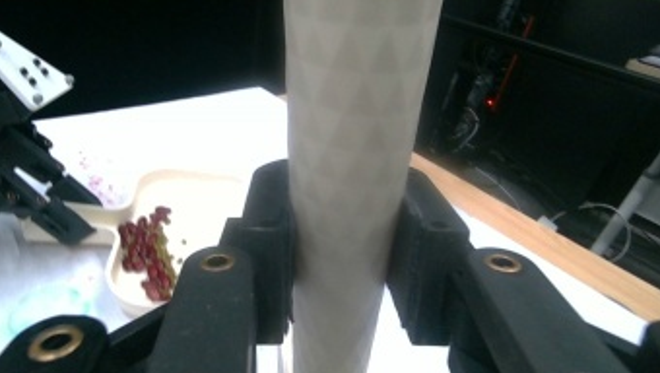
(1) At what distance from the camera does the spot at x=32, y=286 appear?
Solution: about 0.29 m
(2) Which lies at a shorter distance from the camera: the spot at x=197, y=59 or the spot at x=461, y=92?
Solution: the spot at x=197, y=59
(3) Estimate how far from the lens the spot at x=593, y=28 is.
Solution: about 1.64 m
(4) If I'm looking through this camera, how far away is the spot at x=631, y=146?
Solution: about 1.50 m
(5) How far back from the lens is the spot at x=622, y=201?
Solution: about 1.55 m
